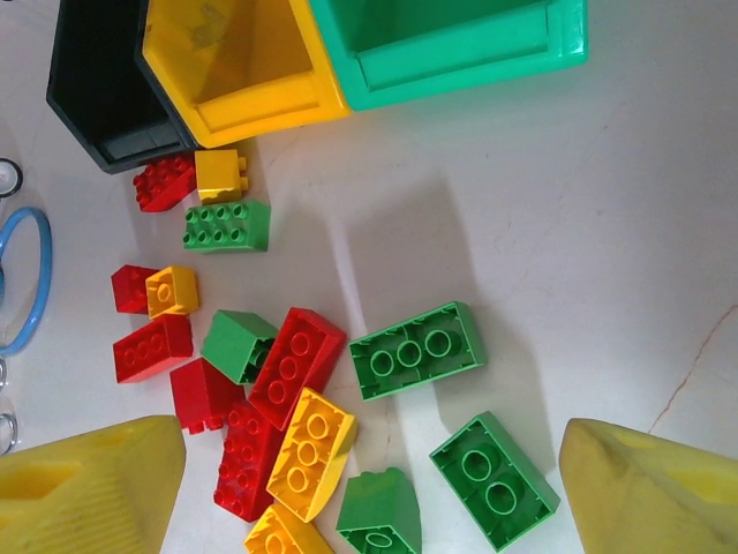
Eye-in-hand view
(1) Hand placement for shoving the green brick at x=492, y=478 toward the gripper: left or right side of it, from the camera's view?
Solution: right
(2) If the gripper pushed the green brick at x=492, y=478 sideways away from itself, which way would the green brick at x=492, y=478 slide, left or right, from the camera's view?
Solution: right
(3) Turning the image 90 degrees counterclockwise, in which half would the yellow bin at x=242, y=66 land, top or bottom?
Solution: bottom
